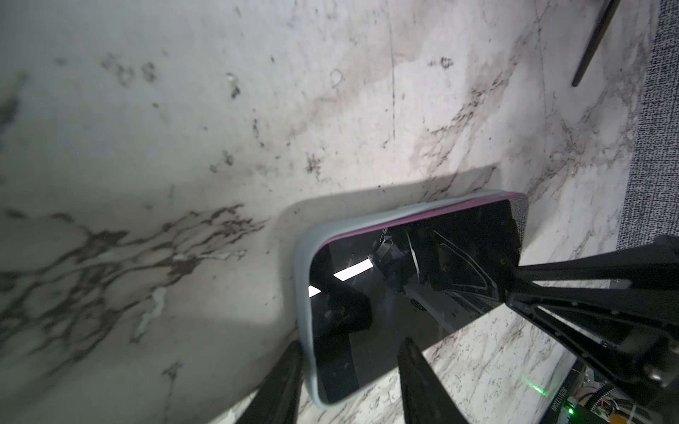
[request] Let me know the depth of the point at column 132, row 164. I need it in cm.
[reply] About 6.1 cm from the camera.
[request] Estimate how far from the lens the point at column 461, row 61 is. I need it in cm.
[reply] I'd say 12.2 cm.
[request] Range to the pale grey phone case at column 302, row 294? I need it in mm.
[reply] Roughly 88 mm.
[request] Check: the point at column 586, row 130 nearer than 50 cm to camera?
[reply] Yes.
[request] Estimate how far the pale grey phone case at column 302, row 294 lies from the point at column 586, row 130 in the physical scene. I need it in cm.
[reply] roughly 31.7 cm
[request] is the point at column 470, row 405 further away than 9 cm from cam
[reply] Yes.
